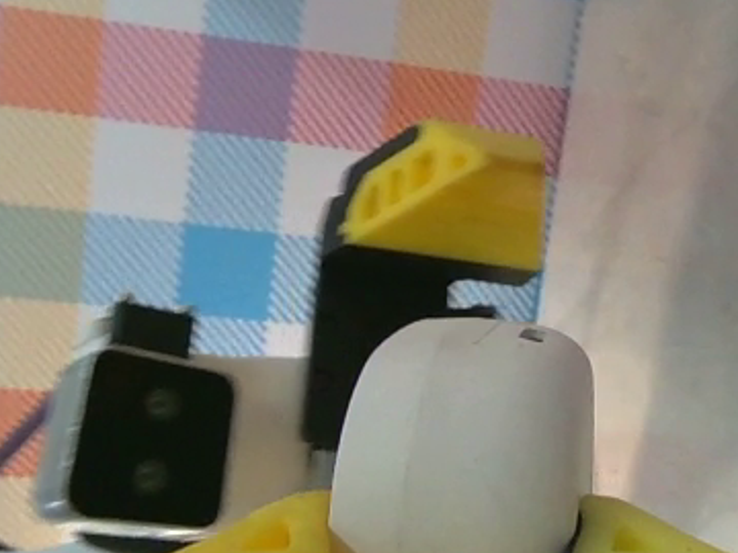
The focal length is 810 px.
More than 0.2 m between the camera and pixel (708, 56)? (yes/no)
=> Yes
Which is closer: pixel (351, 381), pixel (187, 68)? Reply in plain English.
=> Out of pixel (351, 381) and pixel (187, 68), closest to the camera is pixel (351, 381).
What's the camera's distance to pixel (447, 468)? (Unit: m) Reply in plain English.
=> Pixel (447, 468) is at a depth of 0.085 m.
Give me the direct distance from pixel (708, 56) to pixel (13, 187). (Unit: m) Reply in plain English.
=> The real-world distance between pixel (708, 56) and pixel (13, 187) is approximately 0.606 m.
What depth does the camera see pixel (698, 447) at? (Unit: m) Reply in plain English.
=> From where the picture was taken, pixel (698, 447) is about 0.441 m away.
